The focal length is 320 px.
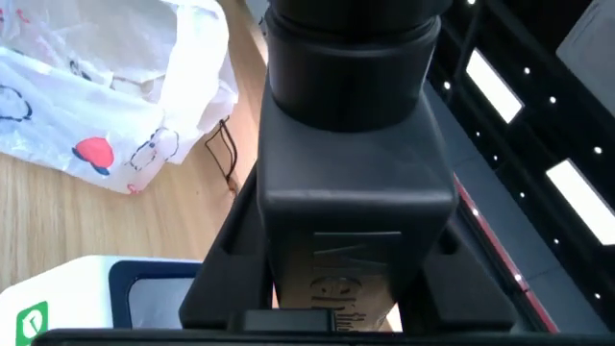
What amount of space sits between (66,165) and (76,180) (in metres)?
0.036

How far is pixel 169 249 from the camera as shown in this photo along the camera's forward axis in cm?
33.1

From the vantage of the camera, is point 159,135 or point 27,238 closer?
point 27,238

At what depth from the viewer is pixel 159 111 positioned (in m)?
0.300

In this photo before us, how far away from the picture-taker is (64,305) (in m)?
0.158

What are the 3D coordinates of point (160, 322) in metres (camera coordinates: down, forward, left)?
(0.090, 0.188, 0.087)

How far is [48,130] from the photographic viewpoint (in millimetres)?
222

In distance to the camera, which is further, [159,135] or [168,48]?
[168,48]

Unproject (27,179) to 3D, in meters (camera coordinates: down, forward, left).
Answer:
(0.005, 0.221, 0.196)

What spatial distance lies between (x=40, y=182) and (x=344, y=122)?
264mm

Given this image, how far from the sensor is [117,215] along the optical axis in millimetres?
284

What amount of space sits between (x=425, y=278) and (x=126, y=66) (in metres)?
0.457

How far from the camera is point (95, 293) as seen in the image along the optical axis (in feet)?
0.530

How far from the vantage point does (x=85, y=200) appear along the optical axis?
259mm

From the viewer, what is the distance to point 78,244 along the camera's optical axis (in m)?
0.233

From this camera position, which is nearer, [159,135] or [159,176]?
[159,135]

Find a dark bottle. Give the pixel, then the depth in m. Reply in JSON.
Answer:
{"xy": [351, 173], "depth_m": 0.055}

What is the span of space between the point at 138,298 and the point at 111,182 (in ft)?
0.390
